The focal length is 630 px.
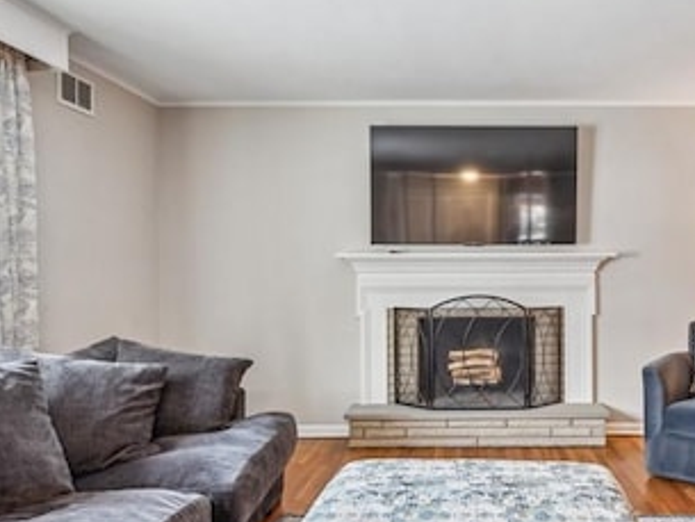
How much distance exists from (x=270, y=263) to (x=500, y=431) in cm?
197

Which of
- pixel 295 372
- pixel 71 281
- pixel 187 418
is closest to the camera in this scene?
pixel 187 418

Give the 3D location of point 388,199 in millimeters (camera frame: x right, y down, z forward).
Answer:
(318, -422, 4325)

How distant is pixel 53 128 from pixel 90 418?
1750 mm

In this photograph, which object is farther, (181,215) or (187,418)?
(181,215)

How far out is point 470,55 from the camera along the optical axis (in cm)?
334

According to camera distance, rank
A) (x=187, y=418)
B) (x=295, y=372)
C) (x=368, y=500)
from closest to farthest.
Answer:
(x=368, y=500)
(x=187, y=418)
(x=295, y=372)

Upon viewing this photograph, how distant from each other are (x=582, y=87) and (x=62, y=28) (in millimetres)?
2842

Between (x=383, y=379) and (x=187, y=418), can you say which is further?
(x=383, y=379)

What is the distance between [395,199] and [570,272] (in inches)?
51.9

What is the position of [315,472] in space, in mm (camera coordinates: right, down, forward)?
(-149, 1234, 3726)

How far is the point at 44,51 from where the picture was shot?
3.18 m

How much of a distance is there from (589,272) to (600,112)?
1.13 metres

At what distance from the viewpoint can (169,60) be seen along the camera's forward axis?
3.72m

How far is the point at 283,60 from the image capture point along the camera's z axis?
3.60 metres

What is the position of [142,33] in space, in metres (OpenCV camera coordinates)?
(-0.94, -1.10, 3.31)

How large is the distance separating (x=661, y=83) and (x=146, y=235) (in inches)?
139

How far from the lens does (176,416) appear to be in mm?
2917

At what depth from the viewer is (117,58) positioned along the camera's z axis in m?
3.74

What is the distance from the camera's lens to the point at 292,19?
9.79 ft

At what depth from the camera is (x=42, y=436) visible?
2247 mm

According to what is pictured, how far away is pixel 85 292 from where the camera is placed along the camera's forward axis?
3857 millimetres
